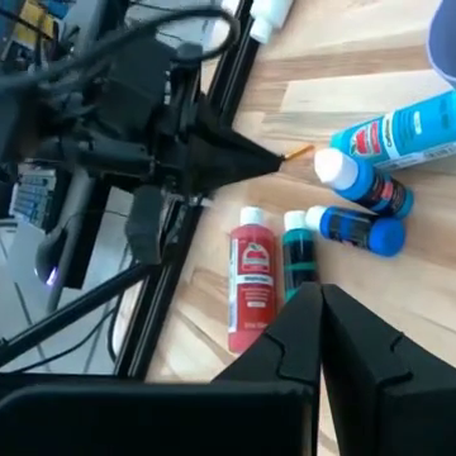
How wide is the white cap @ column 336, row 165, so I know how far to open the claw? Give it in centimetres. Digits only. 2.4
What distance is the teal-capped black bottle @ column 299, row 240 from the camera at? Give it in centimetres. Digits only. 41.9
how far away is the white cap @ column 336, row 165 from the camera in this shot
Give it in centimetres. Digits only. 30.6
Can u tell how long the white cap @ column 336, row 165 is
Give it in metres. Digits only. 0.036
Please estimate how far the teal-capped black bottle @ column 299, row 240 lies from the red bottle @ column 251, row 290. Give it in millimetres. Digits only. 74
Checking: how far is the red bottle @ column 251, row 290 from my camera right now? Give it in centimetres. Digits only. 43.3
